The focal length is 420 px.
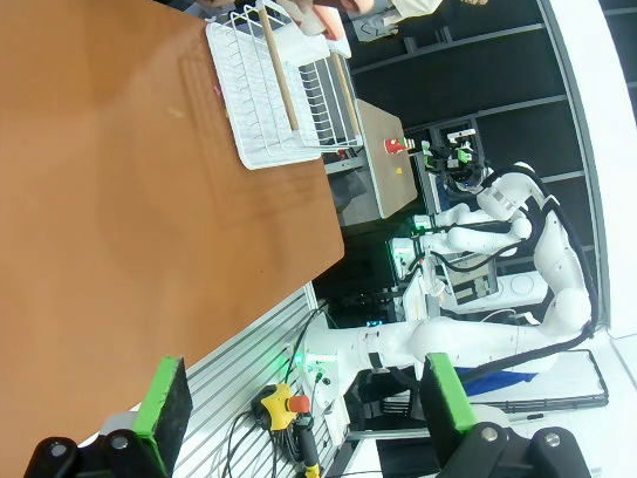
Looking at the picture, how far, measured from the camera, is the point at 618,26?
3305 mm

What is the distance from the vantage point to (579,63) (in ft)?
11.65

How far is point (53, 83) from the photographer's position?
0.42m

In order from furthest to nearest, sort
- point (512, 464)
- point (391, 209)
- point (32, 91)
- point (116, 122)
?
point (391, 209)
point (116, 122)
point (32, 91)
point (512, 464)

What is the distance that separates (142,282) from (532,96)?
461.3cm

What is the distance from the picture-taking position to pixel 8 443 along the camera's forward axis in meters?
0.29

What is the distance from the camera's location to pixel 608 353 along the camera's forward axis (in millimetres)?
3635

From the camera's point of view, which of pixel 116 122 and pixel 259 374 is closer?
pixel 116 122

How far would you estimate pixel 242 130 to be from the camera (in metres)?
0.81

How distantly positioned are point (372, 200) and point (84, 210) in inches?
105.99

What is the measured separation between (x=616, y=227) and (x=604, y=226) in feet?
0.47

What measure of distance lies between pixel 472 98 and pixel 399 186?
2.53 meters

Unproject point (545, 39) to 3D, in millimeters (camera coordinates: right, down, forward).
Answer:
(2458, -2151, 3782)

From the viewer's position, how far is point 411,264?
214.3cm

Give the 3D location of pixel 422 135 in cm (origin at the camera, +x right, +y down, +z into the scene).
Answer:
(116.5, -116.0, 458.0)

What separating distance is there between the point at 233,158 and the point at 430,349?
1.946ft

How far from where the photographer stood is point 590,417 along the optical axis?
2916 millimetres

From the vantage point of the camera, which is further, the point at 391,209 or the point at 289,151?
the point at 391,209

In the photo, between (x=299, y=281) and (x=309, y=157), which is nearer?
(x=299, y=281)

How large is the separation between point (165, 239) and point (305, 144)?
56.7cm

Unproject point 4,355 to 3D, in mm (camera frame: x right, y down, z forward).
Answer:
(-298, 110, 315)

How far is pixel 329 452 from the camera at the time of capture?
1062mm

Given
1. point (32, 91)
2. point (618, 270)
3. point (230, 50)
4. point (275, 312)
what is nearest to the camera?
point (32, 91)
